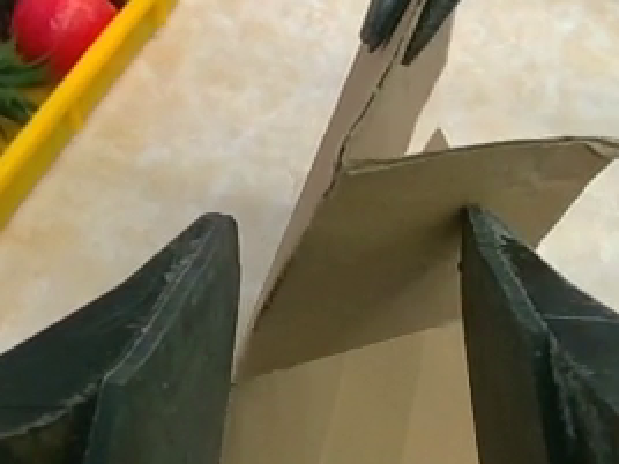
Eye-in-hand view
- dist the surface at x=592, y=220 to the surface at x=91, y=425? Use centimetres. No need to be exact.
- It comes to 62 cm.
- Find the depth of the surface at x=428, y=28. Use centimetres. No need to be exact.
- Around 17 cm.
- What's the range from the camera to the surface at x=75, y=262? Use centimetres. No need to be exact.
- 61 cm, roughly.
